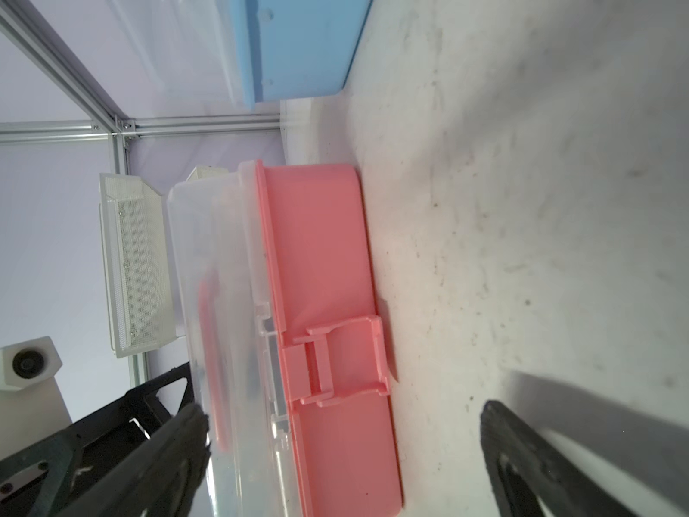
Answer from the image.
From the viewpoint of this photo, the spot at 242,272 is 18.5 cm away.
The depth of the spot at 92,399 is 65.2 cm.
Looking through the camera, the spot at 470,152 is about 9.9 cm away.
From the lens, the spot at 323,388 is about 19.0 cm away.
